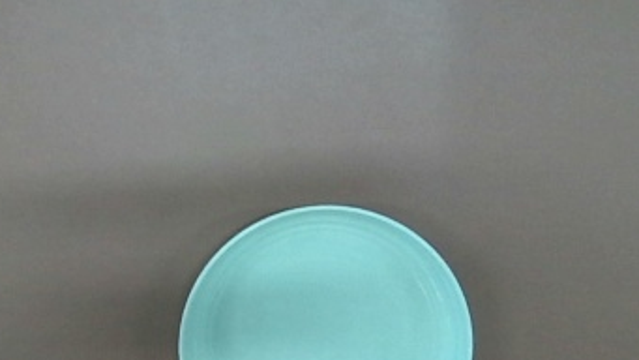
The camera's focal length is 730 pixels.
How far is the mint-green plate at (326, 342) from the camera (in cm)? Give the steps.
Actual span ≈ 19.5 cm
Opposite edges: (180, 346), (471, 346)
Apparent span = 471 - 180 = 291 px
Distance from the camera = focal length * actual span / apparent span = 730 * 19.5 / 291 = 48.9 cm
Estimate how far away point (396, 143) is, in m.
0.49
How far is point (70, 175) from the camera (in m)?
0.51
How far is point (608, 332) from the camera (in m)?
0.51
